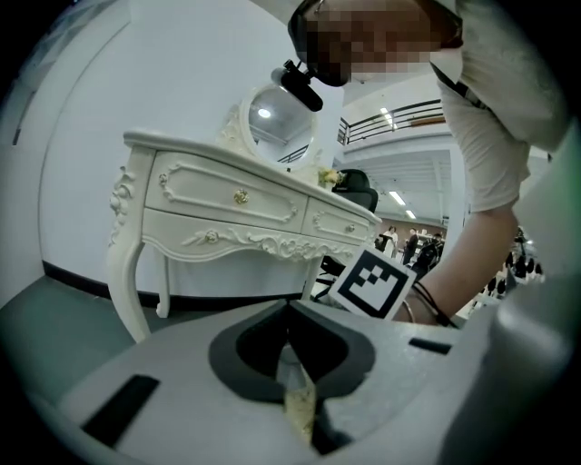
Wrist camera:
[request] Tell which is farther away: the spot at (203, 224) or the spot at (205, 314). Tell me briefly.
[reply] The spot at (205, 314) is more distant.
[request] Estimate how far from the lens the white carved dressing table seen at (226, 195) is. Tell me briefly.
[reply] About 27.0 centimetres.
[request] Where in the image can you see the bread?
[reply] I don't see any bread in this image.
